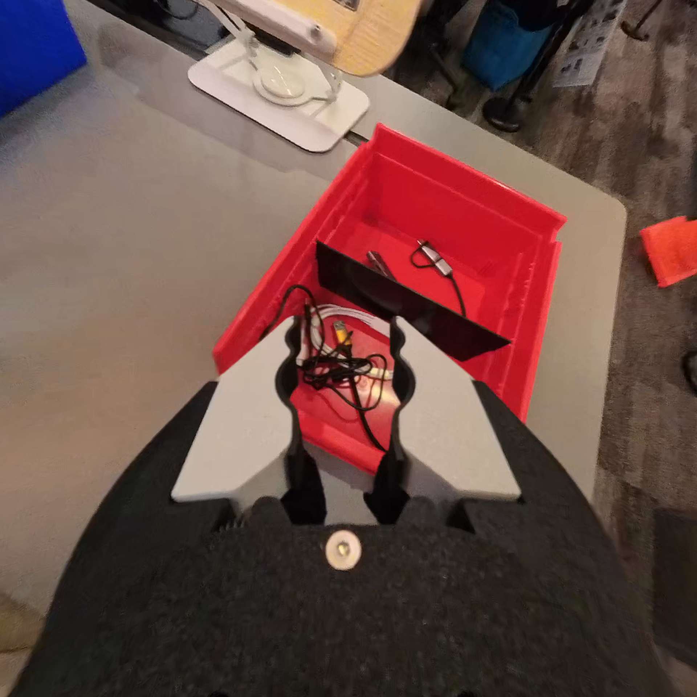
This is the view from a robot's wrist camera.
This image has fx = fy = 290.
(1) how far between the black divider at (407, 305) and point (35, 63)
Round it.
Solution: 51 centimetres
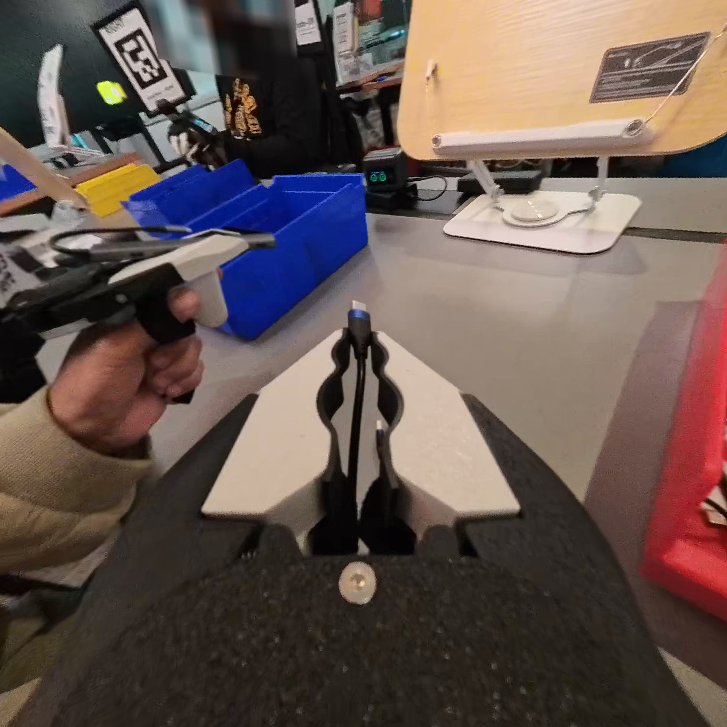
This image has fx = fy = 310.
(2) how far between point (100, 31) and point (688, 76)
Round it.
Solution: 197 centimetres
